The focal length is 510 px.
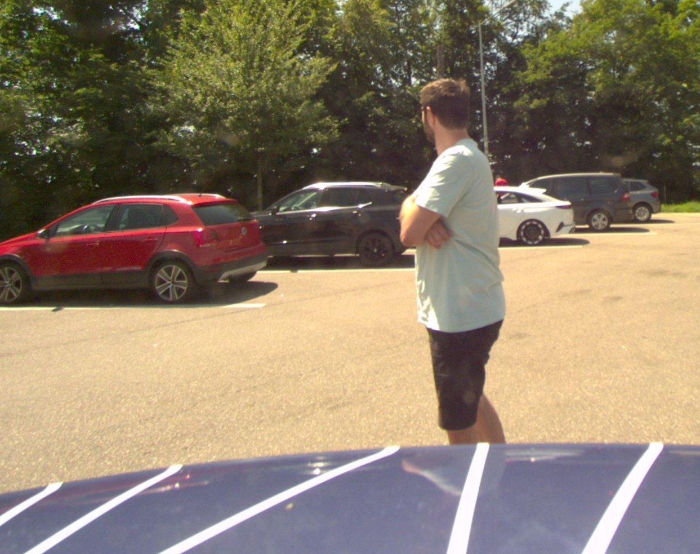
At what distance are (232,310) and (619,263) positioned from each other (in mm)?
6739

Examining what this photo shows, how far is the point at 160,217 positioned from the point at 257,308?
5.90 feet

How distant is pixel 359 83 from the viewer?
2561cm

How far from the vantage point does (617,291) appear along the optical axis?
686cm

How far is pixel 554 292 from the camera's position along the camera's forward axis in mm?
7228

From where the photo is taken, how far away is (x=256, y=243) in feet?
28.7

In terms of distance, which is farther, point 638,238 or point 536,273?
point 638,238

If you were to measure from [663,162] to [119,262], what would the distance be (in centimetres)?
2964

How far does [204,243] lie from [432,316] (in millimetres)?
6228

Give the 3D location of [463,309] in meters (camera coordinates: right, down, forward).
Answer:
(0.44, 0.12, 1.90)

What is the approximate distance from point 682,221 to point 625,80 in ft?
38.2

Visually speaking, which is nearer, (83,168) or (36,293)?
(36,293)

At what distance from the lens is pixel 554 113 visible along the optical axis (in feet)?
77.3

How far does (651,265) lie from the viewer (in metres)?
8.59

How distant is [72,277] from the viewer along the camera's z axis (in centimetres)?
828

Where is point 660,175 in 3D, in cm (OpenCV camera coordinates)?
(1769, -543, 2552)

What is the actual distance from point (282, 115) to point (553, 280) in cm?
1073

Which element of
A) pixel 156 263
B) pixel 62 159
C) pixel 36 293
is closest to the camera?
pixel 156 263

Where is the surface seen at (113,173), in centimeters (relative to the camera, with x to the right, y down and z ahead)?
(-861, -414, 2239)

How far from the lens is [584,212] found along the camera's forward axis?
43.4 feet

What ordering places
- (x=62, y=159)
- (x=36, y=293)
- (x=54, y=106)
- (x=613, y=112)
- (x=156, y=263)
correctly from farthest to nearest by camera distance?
(x=54, y=106)
(x=613, y=112)
(x=62, y=159)
(x=36, y=293)
(x=156, y=263)

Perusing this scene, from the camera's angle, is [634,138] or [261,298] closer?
[261,298]

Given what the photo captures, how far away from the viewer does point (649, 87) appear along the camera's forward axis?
2214 centimetres
